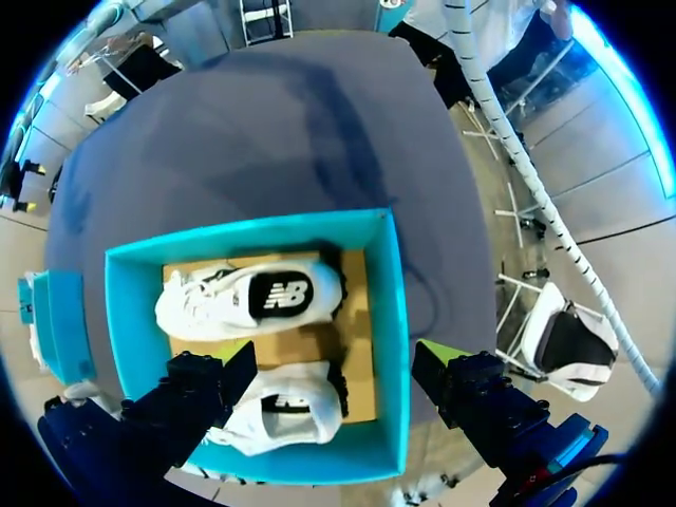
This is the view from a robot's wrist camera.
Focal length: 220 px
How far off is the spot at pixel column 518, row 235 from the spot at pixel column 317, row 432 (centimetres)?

162.1 cm

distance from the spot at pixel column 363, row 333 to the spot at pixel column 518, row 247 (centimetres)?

145.8 cm

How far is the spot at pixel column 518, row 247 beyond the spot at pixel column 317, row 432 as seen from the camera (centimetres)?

93.8 cm

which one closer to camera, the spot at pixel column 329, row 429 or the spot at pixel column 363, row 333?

the spot at pixel column 329, row 429

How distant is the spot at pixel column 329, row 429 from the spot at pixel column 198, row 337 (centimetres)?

19.9 cm

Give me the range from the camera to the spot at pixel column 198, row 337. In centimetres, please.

24.2 cm

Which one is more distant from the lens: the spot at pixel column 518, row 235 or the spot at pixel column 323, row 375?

the spot at pixel column 518, row 235

